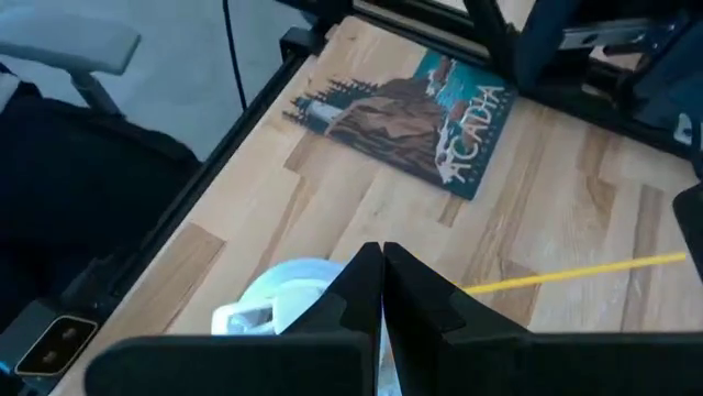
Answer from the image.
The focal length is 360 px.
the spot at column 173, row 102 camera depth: 136.1 centimeters
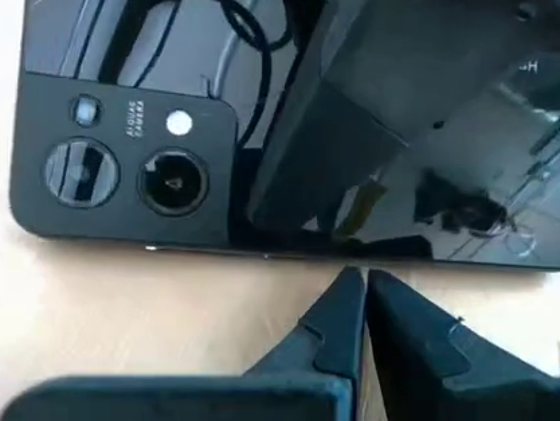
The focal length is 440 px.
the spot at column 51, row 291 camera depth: 10.4 centimeters
